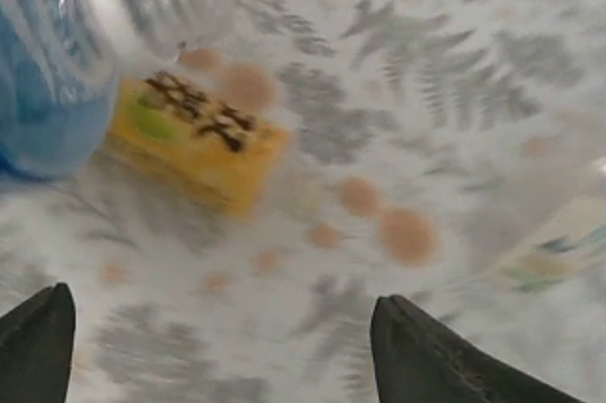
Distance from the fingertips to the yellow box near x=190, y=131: 281 mm.
